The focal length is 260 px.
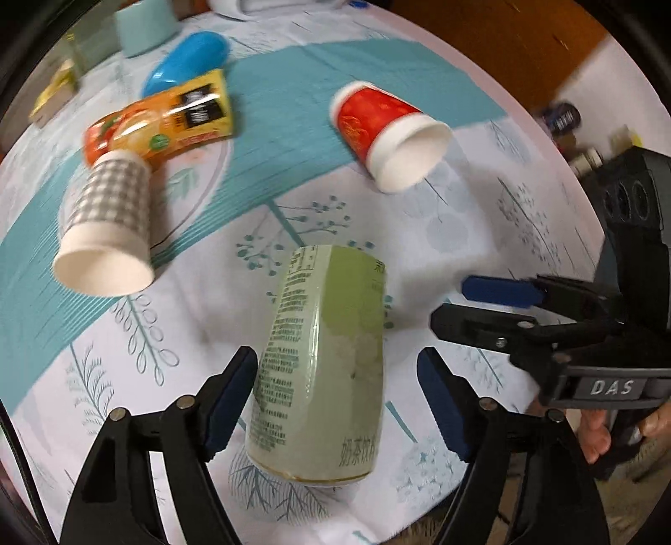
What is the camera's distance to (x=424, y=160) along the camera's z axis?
18.7 cm

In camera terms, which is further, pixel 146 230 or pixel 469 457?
pixel 146 230

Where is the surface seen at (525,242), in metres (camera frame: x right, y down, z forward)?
(0.198, -0.043, 0.211)

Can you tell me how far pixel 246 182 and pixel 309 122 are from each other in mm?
85

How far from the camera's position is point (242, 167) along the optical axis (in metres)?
0.179

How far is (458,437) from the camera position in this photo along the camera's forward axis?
61 millimetres

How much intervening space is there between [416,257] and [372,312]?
91 millimetres

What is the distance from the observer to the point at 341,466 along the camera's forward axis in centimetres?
8.2

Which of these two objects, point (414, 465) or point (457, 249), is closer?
point (414, 465)

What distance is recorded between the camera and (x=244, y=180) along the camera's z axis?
0.177 m

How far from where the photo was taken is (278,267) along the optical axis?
16.6 centimetres

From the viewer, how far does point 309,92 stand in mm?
211

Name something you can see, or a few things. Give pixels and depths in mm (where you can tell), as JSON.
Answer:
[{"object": "teal container", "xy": [141, 29]}, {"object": "blue cup", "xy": [183, 63]}, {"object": "pale green cup", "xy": [323, 368], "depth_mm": 94}, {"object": "checked paper cup", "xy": [109, 225]}, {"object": "orange juice cup", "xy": [168, 120], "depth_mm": 128}, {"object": "red paper cup", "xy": [386, 134], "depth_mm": 140}]

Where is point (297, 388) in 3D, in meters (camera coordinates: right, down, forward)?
(-0.014, 0.040, 0.092)

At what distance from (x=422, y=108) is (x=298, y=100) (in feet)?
0.459

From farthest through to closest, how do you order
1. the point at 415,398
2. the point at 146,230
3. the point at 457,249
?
the point at 457,249 → the point at 415,398 → the point at 146,230

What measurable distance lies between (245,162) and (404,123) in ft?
0.403

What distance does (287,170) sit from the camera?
184mm
